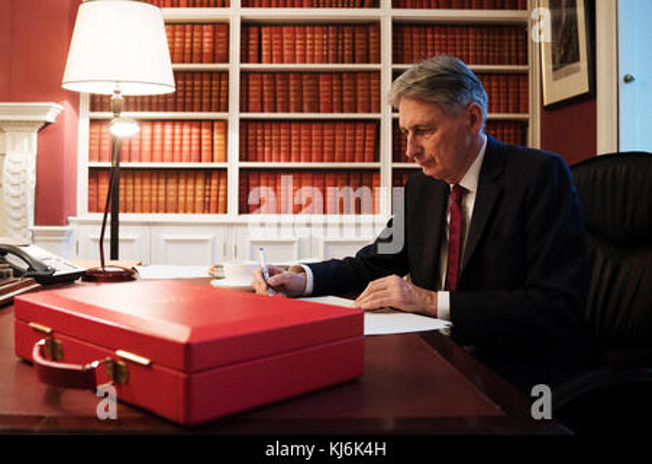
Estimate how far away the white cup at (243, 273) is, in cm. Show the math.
Endpoints: (223, 266), (258, 267)
Real span ≈ 8.0 cm
Span in the image = sqrt((258 - 223)^2 + (267 - 266)^2) = 35 px
Focal length ≈ 590 px
Distance from the camera = focal length * real span / span in the image = 590 * 8.0 / 35 = 134.9 cm
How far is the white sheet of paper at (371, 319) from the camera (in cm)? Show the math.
Endpoints: (301, 298), (446, 329)
Real span ≈ 24.0 cm
Span in the image = sqrt((446 - 301)^2 + (329 - 298)^2) = 148 px
Distance from the camera = focal length * real span / span in the image = 590 * 24.0 / 148 = 95.7 cm
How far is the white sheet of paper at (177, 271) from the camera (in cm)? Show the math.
Endpoints: (137, 271), (209, 271)
Real span ≈ 20.3 cm
Span in the image = 209 - 137 = 72 px
Distance from the camera = focal length * real span / span in the image = 590 * 20.3 / 72 = 166.3 cm
